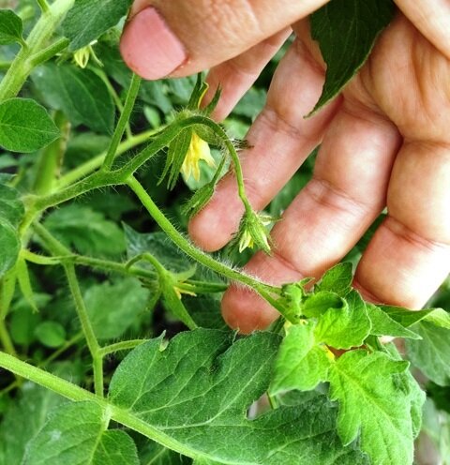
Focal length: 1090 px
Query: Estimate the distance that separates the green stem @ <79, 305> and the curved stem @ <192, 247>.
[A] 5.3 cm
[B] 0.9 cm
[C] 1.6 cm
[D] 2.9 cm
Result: A
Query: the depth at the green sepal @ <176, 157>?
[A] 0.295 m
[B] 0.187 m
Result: A
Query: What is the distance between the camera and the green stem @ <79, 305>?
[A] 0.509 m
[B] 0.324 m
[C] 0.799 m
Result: B
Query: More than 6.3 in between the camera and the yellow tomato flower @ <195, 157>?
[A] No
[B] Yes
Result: B
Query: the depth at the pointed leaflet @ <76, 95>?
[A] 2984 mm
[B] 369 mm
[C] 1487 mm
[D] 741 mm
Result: B
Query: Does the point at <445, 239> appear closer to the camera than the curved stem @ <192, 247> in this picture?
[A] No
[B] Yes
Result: A
